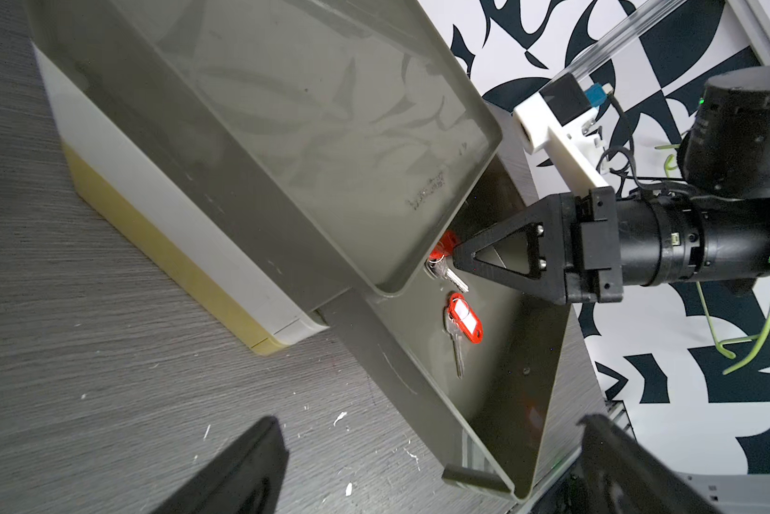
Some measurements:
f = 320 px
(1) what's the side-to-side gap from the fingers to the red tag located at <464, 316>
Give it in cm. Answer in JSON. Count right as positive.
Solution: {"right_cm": 3.1}
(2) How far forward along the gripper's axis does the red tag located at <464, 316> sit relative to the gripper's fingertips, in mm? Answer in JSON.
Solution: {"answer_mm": 153}
